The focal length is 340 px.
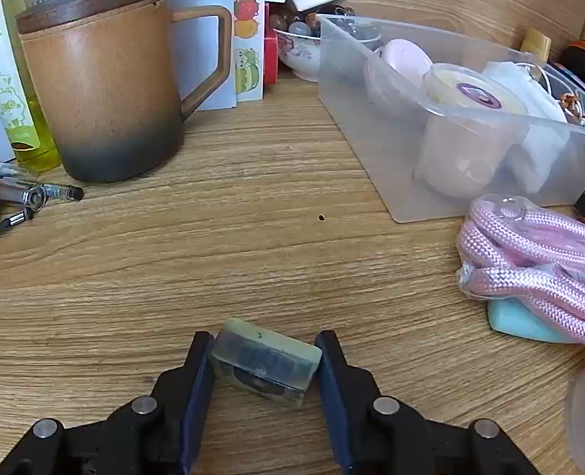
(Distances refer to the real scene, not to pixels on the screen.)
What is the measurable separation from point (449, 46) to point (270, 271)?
10.34 inches

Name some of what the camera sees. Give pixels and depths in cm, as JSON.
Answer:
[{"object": "translucent case", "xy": [263, 362], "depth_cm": 10.2}, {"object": "brown mug", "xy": [100, 81], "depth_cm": 13.5}, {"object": "wooden desk", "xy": [267, 229], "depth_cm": 17.0}]

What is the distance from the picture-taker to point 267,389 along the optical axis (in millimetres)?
105

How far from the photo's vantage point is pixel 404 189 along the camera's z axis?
161 mm

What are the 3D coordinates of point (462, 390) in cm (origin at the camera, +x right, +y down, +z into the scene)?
(7.3, 6.3, 12.0)

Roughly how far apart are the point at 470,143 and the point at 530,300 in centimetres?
7.6

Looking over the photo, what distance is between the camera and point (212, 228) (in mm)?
168

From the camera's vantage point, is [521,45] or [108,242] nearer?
[108,242]

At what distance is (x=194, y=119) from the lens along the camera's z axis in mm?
239

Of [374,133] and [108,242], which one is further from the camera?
[374,133]

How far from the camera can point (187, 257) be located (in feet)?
0.508

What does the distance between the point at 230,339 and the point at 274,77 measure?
220mm

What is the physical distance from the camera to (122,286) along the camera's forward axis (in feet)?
0.461

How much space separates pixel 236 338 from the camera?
10.5 cm

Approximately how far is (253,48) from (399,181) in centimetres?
15.3

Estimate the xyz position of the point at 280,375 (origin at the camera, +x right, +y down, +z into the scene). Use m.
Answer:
(-0.003, 0.042, 0.099)

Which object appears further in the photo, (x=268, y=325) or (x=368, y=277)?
(x=368, y=277)

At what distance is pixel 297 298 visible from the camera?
145 mm
